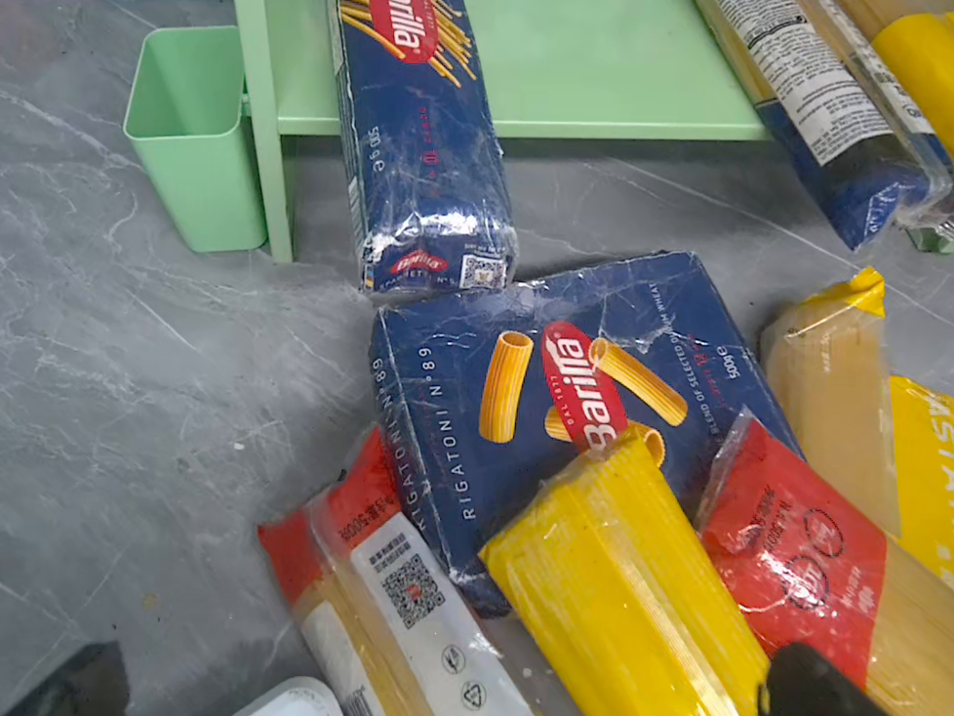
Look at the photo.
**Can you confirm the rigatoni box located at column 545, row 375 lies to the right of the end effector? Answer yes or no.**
yes

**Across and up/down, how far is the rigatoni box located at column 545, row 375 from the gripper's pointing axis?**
Move the gripper 5 centimeters right and 10 centimeters down.

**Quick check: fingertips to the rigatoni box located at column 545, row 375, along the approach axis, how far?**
The rigatoni box located at column 545, row 375 is 23 centimeters ahead.

